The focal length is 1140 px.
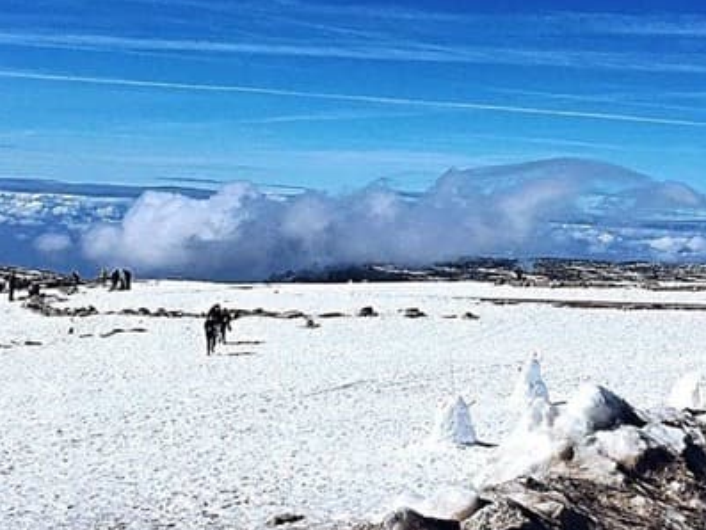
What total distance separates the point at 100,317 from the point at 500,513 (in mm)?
52106

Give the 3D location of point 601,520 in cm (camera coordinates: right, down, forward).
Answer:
(300, 307, 1384)

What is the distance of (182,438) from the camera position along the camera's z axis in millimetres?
24623

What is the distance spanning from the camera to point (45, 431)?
2629cm

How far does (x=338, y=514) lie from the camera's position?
667 inches

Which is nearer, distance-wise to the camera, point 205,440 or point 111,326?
point 205,440

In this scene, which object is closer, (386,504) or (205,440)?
(386,504)

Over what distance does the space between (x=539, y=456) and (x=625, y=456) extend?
4.34ft

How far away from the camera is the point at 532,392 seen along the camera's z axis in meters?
24.2

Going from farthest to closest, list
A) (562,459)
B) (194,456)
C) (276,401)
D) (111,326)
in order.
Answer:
(111,326)
(276,401)
(194,456)
(562,459)

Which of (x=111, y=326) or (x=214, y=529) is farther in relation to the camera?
(x=111, y=326)

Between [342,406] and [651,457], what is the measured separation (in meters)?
13.8

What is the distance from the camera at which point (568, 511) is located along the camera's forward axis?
13.5 m

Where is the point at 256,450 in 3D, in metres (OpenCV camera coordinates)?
(-1.86, 3.61, 22.49)

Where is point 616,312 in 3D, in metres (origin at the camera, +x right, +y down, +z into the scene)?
(14.67, 2.63, 63.32)

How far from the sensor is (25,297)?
75.9 meters

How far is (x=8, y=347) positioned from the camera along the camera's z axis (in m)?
48.6

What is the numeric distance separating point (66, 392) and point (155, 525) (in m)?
17.6

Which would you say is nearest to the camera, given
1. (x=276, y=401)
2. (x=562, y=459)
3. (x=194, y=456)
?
(x=562, y=459)

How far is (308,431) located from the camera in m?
24.9

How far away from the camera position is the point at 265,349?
4479cm

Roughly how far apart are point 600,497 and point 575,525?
1.59m

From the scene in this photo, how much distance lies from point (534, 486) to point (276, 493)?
17.1 ft
